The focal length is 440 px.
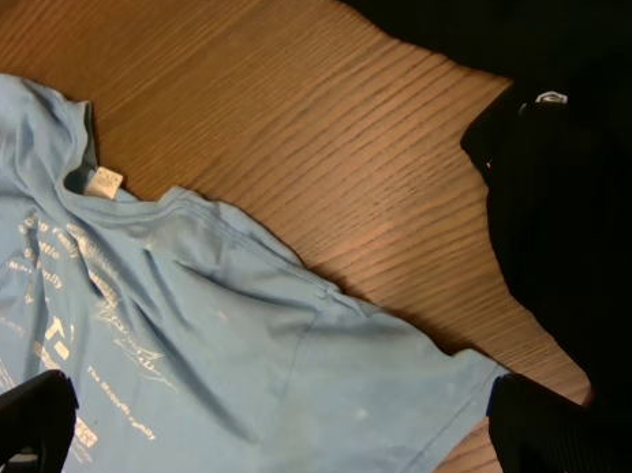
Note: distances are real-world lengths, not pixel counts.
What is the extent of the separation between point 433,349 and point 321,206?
5.49 inches

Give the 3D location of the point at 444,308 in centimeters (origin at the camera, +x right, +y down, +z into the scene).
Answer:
(9.5, 5.4, 34.0)

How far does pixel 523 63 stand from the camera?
298 millimetres

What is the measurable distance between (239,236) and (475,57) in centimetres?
22.3

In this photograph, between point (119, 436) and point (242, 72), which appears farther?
point (119, 436)

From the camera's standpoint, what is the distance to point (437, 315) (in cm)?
34.2

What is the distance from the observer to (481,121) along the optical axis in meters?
0.316

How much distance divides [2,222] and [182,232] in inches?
8.57

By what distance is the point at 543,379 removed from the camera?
32.8 cm

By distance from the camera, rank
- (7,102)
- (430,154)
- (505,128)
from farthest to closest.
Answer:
(7,102), (430,154), (505,128)

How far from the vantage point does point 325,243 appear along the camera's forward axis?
1.177 feet

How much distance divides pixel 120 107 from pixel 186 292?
18.2 cm

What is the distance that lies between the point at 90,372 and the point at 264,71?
33.3cm

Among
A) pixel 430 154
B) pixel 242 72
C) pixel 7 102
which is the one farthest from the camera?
pixel 7 102

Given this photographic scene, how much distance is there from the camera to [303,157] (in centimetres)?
35.8

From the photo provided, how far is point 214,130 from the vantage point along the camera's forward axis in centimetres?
37.5

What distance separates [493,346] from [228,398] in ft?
0.735

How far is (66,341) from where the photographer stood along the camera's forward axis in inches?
16.89

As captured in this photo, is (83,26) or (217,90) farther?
(83,26)

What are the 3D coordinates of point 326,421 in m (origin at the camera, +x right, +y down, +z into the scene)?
(0.008, 0.154, 0.369)

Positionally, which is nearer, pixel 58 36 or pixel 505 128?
pixel 505 128

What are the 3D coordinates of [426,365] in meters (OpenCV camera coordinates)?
(0.084, 0.099, 0.346)

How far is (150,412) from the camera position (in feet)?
1.348
